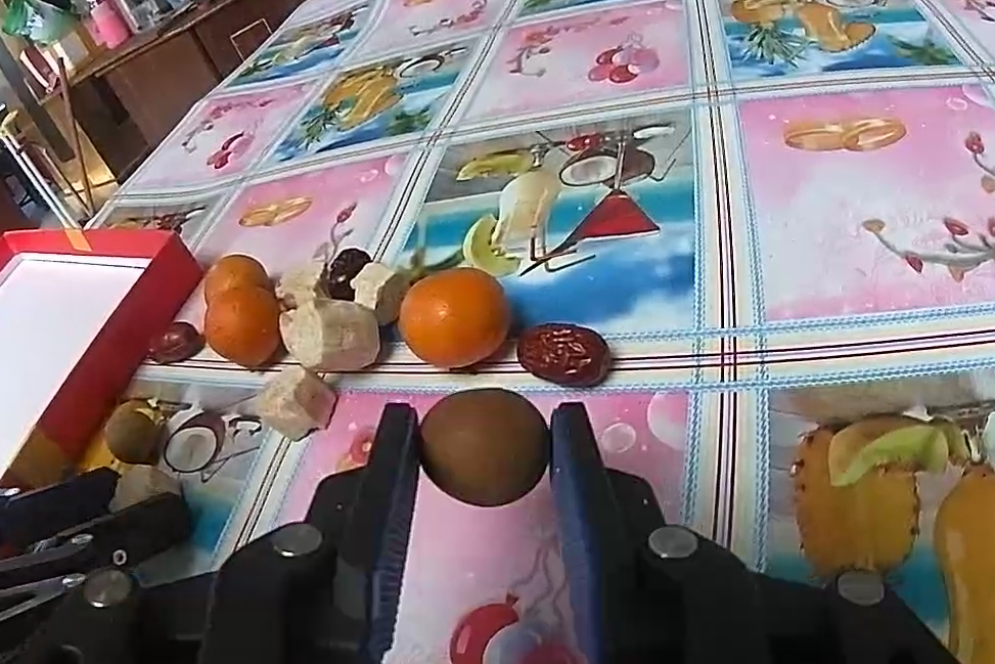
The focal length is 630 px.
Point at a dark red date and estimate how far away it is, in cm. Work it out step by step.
Pixel: (563, 355)
Endpoints: (516, 347), (611, 359)
Size in the image = sqrt((611 - 516)**2 + (359 - 347)**2) = 96 px
Actual size ~ 2.8 cm
Depth = focal length * actual size / size in the image = 630 * 2.8 / 96 = 18.4 cm
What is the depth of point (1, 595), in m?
0.105
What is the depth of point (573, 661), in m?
0.125
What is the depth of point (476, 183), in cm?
28.7
